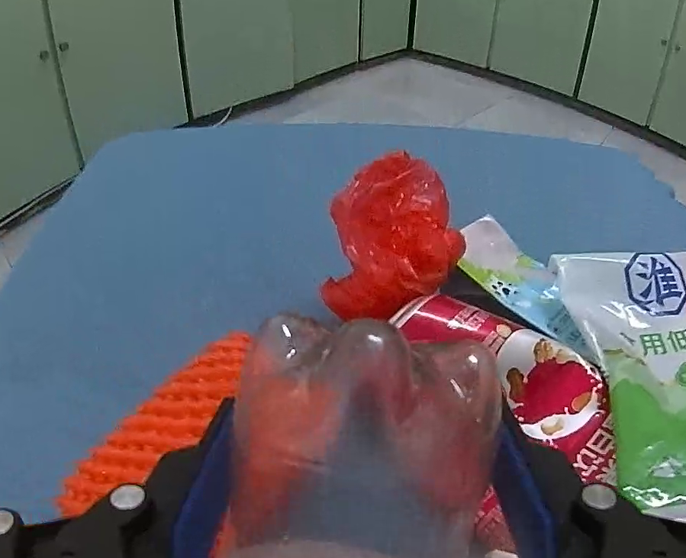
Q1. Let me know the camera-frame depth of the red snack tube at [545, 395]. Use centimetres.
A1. approximately 17.4 centimetres

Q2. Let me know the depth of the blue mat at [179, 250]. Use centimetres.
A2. approximately 30.6 centimetres

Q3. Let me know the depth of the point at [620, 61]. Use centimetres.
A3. approximately 164.8 centimetres

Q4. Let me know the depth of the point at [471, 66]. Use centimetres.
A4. approximately 217.3 centimetres

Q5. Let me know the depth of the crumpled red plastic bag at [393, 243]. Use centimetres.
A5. approximately 20.6 centimetres

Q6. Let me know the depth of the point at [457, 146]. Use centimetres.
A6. approximately 42.0 centimetres

